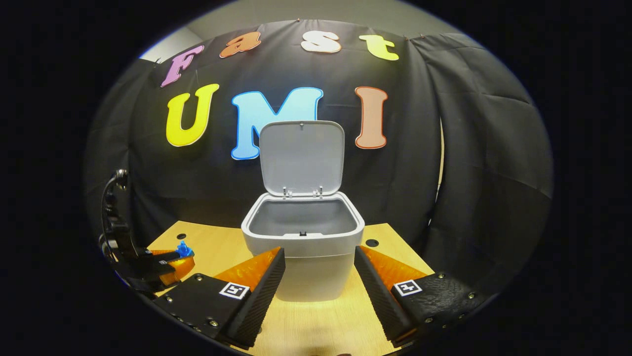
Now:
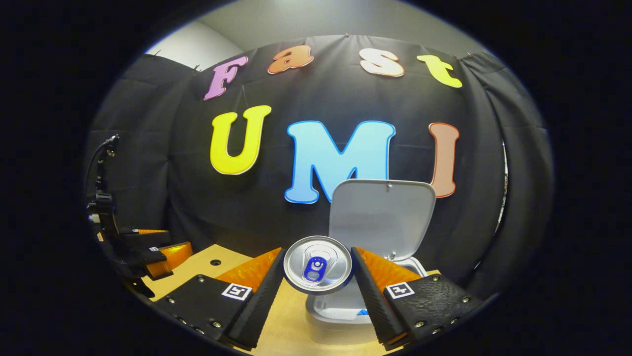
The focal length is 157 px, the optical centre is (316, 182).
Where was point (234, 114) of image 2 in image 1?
[187, 95]
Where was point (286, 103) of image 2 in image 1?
[232, 80]
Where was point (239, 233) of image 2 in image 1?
[196, 201]
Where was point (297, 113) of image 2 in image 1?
[241, 87]
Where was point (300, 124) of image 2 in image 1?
[243, 95]
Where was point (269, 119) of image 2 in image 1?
[217, 95]
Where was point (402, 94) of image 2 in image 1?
[334, 66]
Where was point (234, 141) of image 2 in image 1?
[187, 116]
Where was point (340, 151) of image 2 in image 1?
[276, 112]
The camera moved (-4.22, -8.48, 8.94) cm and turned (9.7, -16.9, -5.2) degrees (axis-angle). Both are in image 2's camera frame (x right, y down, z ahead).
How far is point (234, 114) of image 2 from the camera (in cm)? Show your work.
Same point in image 1: (187, 95)
Lens distortion: too large to triangulate
Estimated depth: about 52.3 cm
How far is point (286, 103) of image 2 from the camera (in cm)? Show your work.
Same point in image 1: (232, 80)
Lens distortion: too large to triangulate
Estimated depth: about 49.1 cm
